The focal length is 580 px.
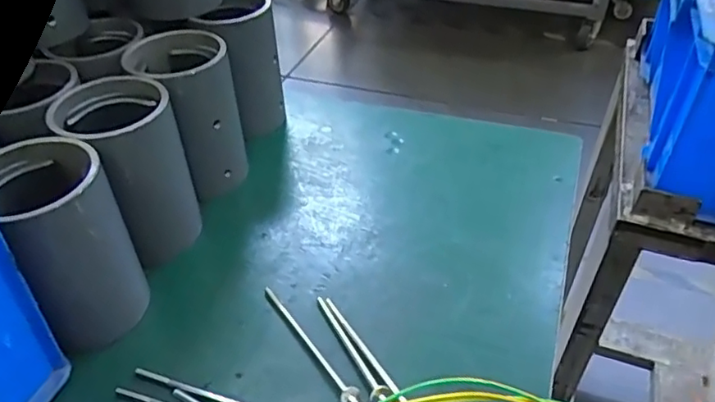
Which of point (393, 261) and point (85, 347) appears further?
point (393, 261)

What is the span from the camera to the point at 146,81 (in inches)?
16.70

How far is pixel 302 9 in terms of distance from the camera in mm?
2553

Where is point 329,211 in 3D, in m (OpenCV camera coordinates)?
(-0.024, 0.009, 0.492)

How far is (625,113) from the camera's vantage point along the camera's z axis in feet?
2.151

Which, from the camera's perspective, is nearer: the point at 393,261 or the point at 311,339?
the point at 311,339

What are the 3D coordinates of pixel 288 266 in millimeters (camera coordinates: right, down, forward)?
(-53, 50, 444)

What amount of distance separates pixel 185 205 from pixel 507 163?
0.281 m

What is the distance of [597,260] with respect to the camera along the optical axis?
0.588m

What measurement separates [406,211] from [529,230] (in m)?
0.099

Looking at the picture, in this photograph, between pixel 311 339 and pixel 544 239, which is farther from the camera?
pixel 544 239

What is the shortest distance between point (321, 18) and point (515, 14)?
83.2cm

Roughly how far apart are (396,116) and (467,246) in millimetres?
189

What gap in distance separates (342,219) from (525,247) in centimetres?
14.7

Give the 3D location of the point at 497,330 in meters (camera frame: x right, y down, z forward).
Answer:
(0.096, 0.088, 0.400)

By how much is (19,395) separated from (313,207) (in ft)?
0.813

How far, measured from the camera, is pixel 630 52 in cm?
76.3

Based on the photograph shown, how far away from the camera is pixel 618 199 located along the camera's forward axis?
55.6 cm

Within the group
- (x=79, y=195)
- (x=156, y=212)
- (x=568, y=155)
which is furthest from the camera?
(x=568, y=155)

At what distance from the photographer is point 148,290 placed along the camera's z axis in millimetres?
433

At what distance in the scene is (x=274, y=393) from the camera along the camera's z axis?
363mm

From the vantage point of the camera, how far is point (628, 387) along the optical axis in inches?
45.86

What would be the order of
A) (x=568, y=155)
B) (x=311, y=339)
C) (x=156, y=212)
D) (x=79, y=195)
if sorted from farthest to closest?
(x=568, y=155)
(x=156, y=212)
(x=311, y=339)
(x=79, y=195)
